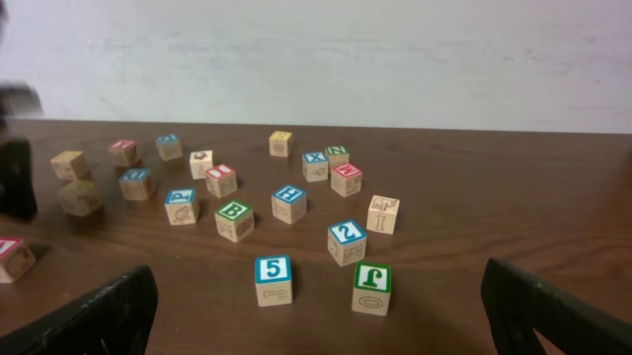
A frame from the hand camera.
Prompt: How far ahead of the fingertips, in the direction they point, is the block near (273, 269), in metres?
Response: 0.146 metres

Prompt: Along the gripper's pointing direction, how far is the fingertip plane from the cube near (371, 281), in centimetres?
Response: 13.3 centimetres

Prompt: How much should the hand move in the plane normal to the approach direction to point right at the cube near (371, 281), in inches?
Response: Right by 1.9 inches, down by 4.7 inches

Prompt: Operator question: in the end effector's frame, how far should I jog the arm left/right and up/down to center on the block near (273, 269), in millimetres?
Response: Left by 35 millimetres, down by 117 millimetres

